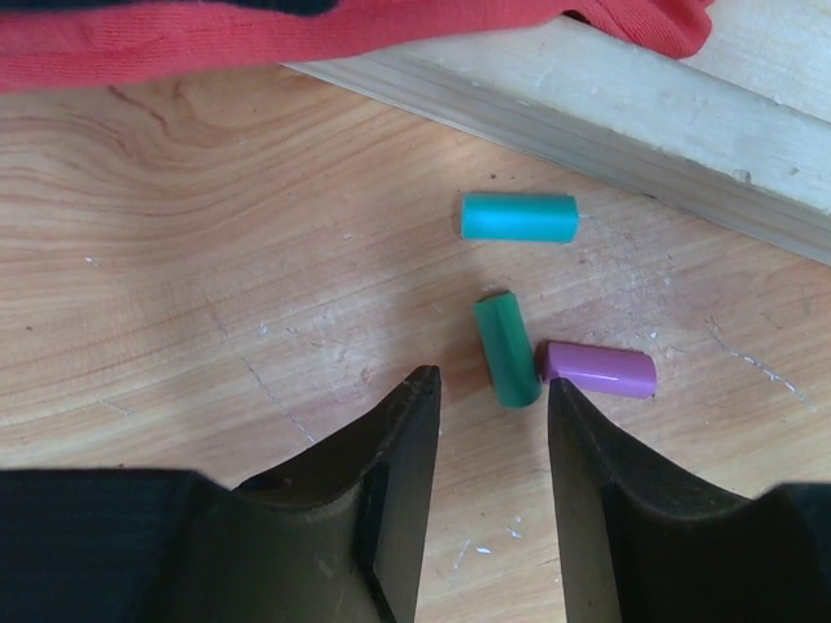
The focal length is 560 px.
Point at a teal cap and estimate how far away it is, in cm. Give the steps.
Pixel: (503, 217)
Opposite edges: (462, 217), (578, 219)
Apparent size = √((578 − 462)² + (219 − 217)²) = 116 px
Real size ≈ 3.0 cm
Distance = focal length × real size ÷ apparent size = 560 × 3.0 ÷ 116 = 14.5 cm
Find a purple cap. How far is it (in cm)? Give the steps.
Pixel: (605, 370)
Opposite edges: (544, 362), (656, 377)
Apparent size = √((656 − 544)² + (377 − 362)²) = 113 px
Real size ≈ 3.1 cm
Distance = focal length × real size ÷ apparent size = 560 × 3.1 ÷ 113 = 15.4 cm
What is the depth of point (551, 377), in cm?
15.4
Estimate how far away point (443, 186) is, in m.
0.153
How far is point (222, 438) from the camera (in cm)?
16.0
